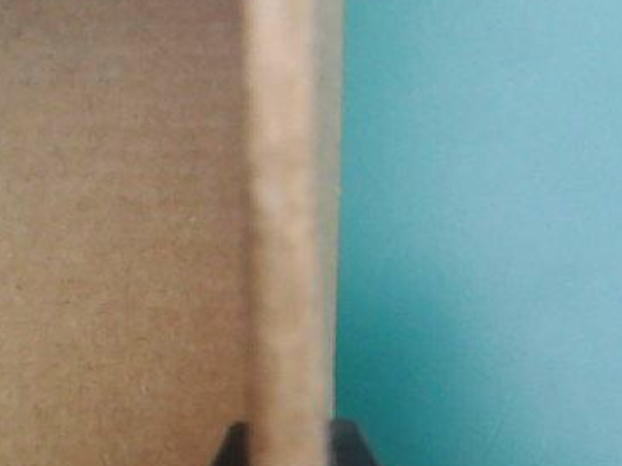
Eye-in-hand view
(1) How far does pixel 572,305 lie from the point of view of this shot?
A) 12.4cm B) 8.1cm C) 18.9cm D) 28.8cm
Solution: D)
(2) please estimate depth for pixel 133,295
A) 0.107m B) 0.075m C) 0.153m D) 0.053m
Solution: C)
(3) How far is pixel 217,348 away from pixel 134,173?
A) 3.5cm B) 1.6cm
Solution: A)
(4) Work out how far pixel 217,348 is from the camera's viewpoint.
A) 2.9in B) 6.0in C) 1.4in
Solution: B)
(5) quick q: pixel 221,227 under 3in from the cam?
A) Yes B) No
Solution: B)
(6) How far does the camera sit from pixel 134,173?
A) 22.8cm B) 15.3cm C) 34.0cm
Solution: B)
